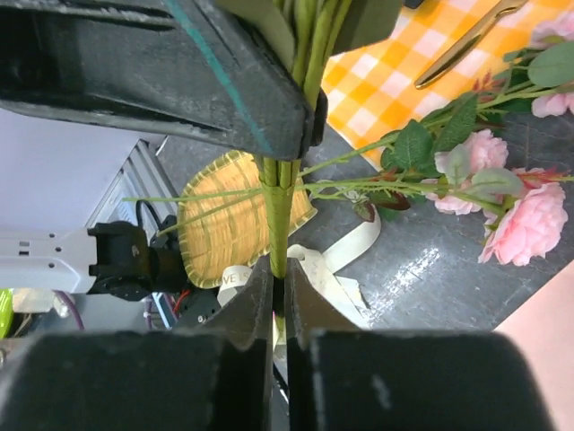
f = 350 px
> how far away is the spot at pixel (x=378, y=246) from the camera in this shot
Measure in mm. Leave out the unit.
359
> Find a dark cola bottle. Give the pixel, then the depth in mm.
Not in the image
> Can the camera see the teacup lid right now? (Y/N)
N
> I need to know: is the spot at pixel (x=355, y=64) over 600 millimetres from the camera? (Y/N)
N
